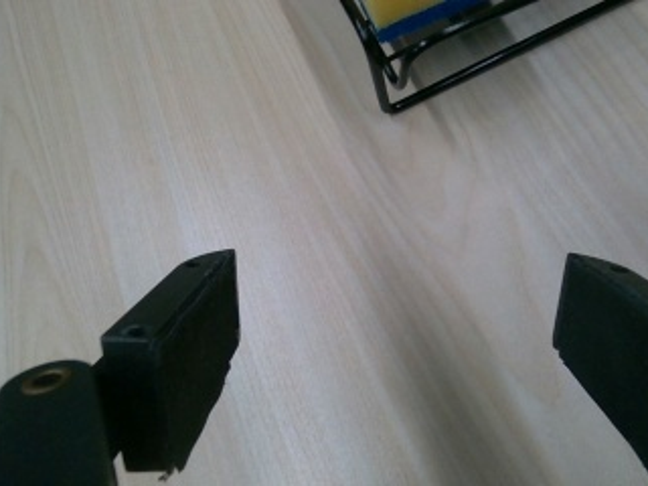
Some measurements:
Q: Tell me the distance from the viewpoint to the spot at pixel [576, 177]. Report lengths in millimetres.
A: 152 mm.
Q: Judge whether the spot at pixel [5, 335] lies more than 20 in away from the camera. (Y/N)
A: N.
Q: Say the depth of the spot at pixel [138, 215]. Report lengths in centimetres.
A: 19.6 cm.
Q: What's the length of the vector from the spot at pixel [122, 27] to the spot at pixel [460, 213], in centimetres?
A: 19.8 cm.
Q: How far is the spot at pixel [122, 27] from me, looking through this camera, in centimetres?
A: 23.3 cm.
